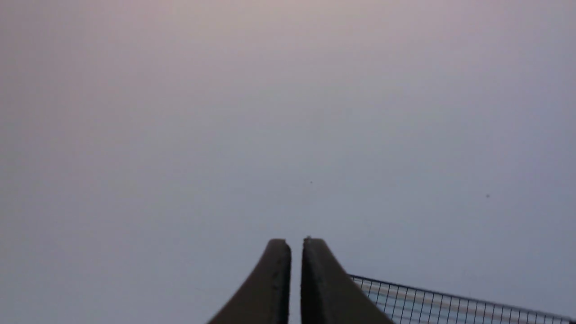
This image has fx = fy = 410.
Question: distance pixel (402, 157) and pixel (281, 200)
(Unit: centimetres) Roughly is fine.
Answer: approximately 18 cm

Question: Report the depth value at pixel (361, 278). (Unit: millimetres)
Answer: approximately 584 mm

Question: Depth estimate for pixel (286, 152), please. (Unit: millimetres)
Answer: approximately 566 mm

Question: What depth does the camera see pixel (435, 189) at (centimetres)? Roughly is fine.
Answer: approximately 59 cm

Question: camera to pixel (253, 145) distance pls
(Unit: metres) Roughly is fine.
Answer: approximately 0.56 m

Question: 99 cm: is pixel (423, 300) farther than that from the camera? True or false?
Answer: false

